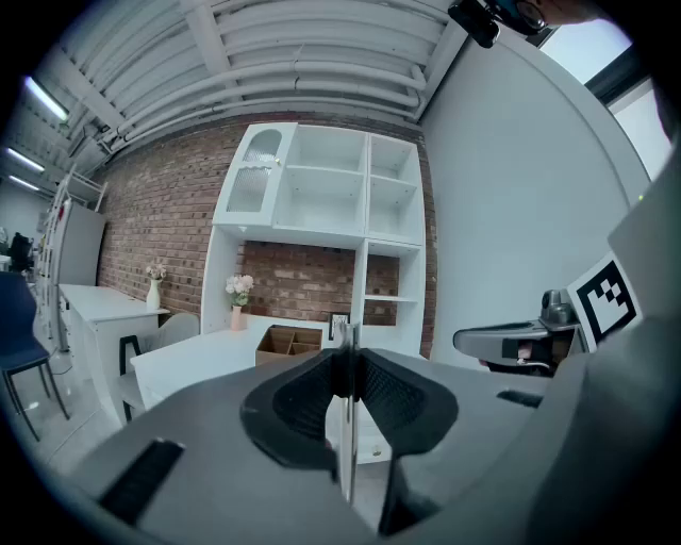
So how far away from us is the point at (335, 318) in this picture?
a. 40.9 centimeters
b. 86.0 centimeters
b
How far from the point at (293, 302) is the point at (220, 261)?
a. 45.7 centimeters
b. 21.1 centimeters
a
Say how much deeper the point at (443, 224) sits than the point at (220, 261).
a. 31.6 centimeters
b. 55.6 centimeters
a
Has the point at (442, 207) got more than 74 centimeters of space between it and the camera?
a. No
b. Yes
b
Range to the point at (368, 334)?
a. 86.4 centimeters
b. 48.4 centimeters
c. 27.1 centimeters
a
Next, the distance between the point at (442, 207) and the point at (368, 334).
a. 102.1 centimeters
b. 48.3 centimeters
a
What distance is the point at (332, 258) from the camera at?
a. 97.0 centimeters
b. 56.9 centimeters
c. 33.4 centimeters
a
What is the distance between the camera and the point at (293, 302)?
a. 15.7 centimeters
b. 28.4 centimeters
c. 92.3 centimeters
d. 51.2 centimeters
c
